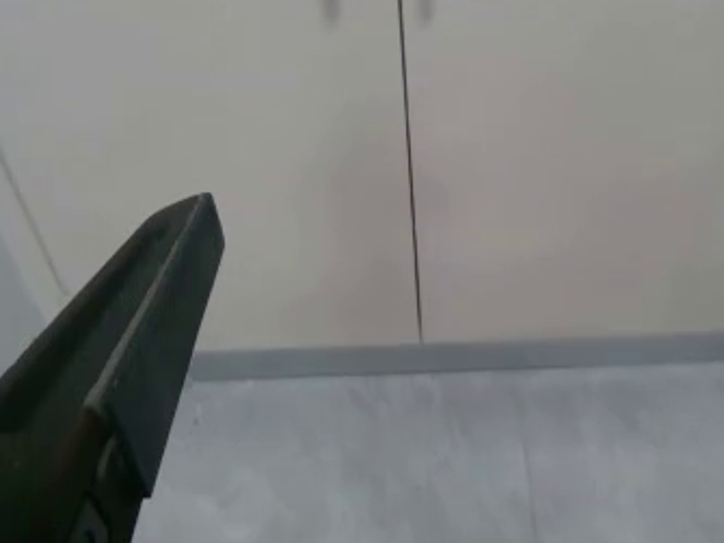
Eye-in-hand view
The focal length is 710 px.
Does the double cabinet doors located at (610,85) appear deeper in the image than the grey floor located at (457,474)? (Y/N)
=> N.
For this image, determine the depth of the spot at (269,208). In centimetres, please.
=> 76 cm.
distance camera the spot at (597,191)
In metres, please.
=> 0.72 m.
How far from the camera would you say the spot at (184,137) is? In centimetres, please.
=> 70 cm.
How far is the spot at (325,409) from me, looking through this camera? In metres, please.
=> 0.97 m.
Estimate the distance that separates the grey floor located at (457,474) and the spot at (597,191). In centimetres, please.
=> 39 cm.
